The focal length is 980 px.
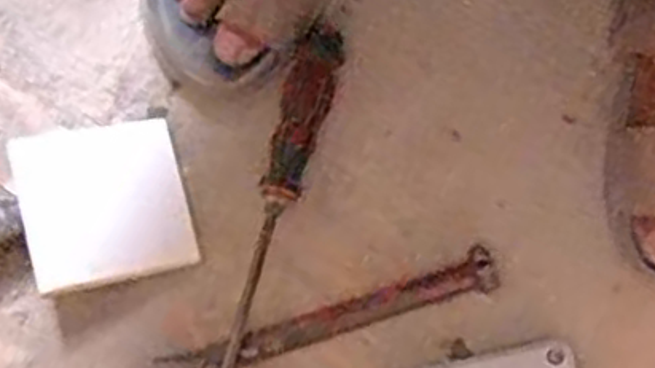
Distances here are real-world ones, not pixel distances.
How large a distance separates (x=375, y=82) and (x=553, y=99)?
0.106 m

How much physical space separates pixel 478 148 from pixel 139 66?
0.670ft

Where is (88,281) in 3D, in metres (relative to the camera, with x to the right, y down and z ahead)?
(-0.126, 0.051, 0.527)

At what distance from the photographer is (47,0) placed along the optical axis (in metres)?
0.586

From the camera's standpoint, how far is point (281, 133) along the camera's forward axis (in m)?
0.549

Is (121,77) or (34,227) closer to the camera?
(34,227)

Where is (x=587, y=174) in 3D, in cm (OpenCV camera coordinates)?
(14.9, -0.5, 55.3)

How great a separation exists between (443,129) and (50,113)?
22.8 centimetres

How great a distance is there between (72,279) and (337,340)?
14.3 centimetres

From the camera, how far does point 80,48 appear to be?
1.905 feet

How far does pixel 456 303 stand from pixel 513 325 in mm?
33

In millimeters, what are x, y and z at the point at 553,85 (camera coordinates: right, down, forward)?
(134, -59, 573)

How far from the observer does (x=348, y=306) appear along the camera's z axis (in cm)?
53.9

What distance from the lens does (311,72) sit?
0.551 metres

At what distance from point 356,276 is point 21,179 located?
187 mm

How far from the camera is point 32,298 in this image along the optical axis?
547 millimetres

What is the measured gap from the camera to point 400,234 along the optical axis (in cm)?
55.4

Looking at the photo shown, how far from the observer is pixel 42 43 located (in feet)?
1.911

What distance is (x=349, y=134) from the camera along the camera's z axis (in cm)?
56.8
